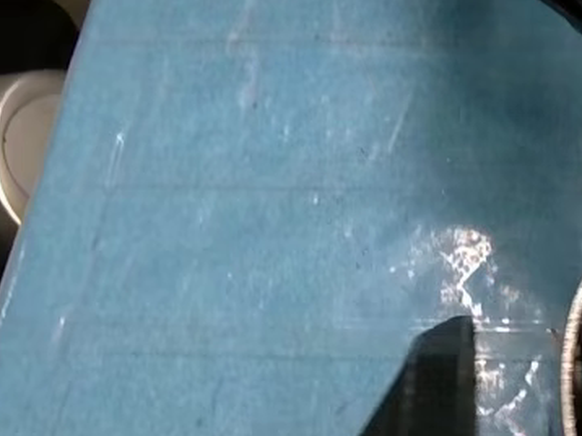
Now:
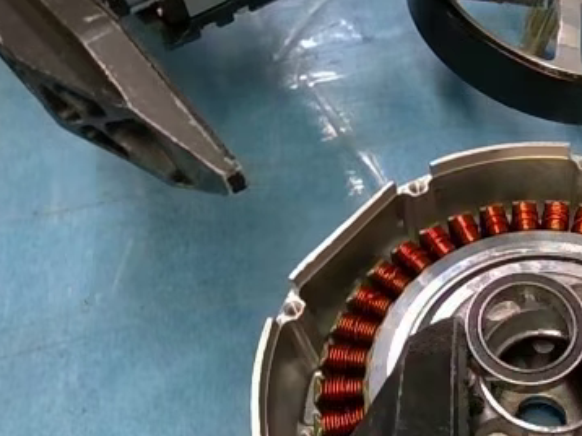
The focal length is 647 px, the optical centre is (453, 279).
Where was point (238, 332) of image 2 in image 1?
[514, 228]
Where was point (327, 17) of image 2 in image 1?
out of view
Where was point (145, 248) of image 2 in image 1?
[427, 108]
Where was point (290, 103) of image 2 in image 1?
out of view
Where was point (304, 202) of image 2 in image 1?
out of view
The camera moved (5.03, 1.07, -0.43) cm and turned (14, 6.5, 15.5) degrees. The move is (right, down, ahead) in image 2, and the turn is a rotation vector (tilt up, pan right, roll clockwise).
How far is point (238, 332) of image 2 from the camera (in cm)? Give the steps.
In image 1: (514, 228)
Lens distortion: small
Without the rotation = (514, 228) rotated by (-14, -6.5, -15.5) degrees = (447, 381)
Shift in x = 447 − 238 = 209 px
Pixels from centre = 447 − 453 = -6 px
Depth = (focal length × move right − pixels from centre × move ahead) / shift = (647 × 5.03 − (-6) × (-0.43)) / 209 = (3254.41 − 2.58) / 209 = 3251.83 / 209 = 15.6 cm
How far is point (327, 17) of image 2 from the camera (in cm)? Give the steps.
In image 1: out of view, so can't triangulate
Depth ≈ 22.0 cm
